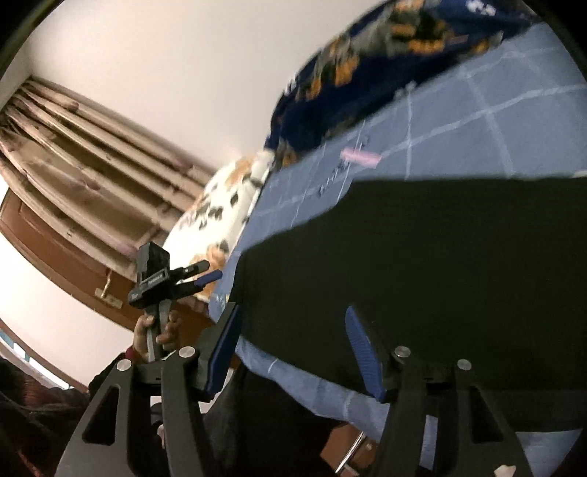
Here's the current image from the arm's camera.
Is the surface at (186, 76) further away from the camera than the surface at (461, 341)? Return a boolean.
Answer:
true
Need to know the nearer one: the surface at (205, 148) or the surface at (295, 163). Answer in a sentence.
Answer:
When the surface at (205, 148) and the surface at (295, 163) are compared by distance to the camera, the closer is the surface at (295, 163).
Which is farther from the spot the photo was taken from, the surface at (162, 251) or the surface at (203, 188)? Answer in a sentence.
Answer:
Of the surface at (162, 251) and the surface at (203, 188), the more distant from the viewpoint is the surface at (203, 188).
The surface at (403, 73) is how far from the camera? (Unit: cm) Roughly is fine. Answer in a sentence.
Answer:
Along the camera's viewing axis, the surface at (403, 73) is 28 cm out.
